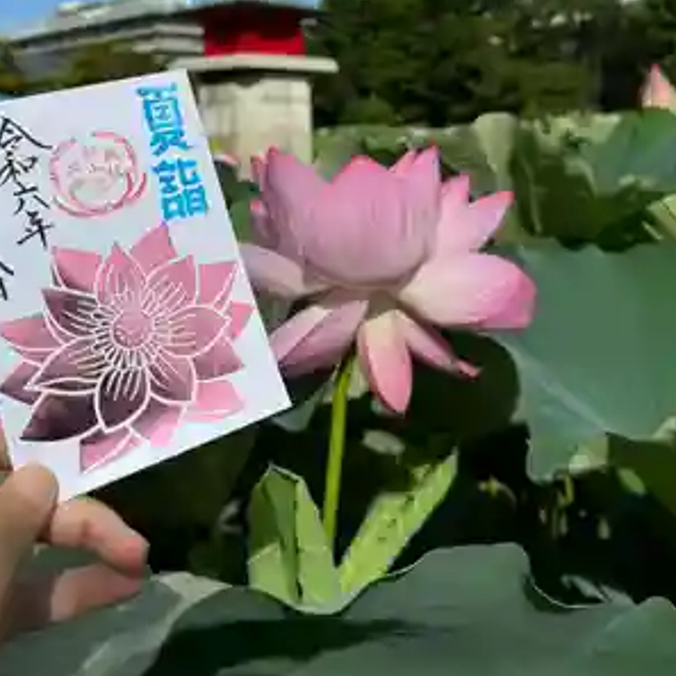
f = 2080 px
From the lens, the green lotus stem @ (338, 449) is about 1.52 meters away.
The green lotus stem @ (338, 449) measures 0.01 meters across.
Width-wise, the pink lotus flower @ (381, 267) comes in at 0.21 meters.
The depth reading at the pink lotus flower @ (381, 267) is 1.48 meters.
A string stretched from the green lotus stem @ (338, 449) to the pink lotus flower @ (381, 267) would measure 0.15 meters.
